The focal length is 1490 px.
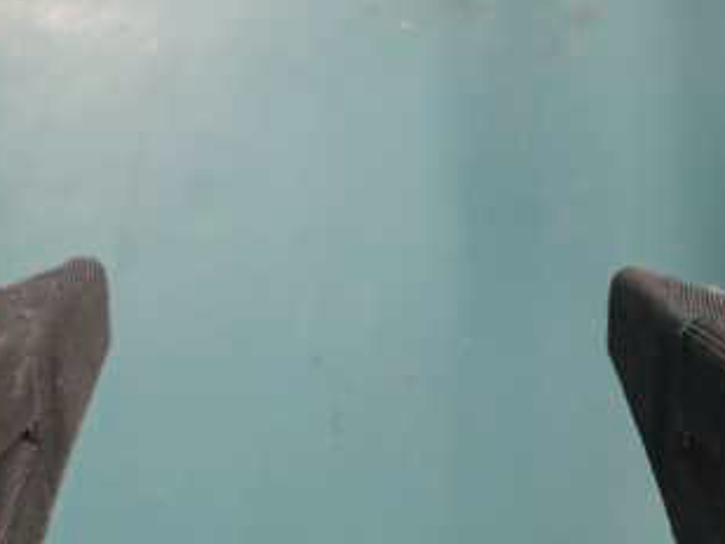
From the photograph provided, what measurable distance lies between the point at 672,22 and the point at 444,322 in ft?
0.337

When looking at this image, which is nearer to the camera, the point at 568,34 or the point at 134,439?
the point at 134,439

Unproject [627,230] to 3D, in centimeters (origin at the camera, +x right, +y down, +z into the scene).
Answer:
(5.8, -0.9, 32.6)

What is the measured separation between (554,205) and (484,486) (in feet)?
0.228

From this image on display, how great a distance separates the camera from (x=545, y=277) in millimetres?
318

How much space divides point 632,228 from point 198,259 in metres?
0.094

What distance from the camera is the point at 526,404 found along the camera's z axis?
0.991 feet

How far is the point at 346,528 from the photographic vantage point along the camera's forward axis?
28.6 centimetres

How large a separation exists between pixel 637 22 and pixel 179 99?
0.111 meters

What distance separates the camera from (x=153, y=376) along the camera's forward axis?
30.0 cm

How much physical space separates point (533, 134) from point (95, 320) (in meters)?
0.193

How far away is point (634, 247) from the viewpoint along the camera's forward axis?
1.063 feet

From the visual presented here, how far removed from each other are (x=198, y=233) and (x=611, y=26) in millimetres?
114

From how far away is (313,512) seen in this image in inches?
11.30

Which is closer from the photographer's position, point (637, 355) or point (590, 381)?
point (637, 355)

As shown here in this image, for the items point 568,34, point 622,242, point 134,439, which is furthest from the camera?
point 568,34

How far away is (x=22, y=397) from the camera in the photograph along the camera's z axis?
135 mm

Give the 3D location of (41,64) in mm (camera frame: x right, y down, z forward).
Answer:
(-74, -48, 340)

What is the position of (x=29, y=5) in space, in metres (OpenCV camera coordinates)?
(-0.079, -0.063, 0.349)

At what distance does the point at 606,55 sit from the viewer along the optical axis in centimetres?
35.2

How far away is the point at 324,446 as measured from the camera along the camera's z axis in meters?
0.294

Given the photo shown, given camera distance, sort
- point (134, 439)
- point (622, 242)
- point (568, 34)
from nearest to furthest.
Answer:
point (134, 439)
point (622, 242)
point (568, 34)
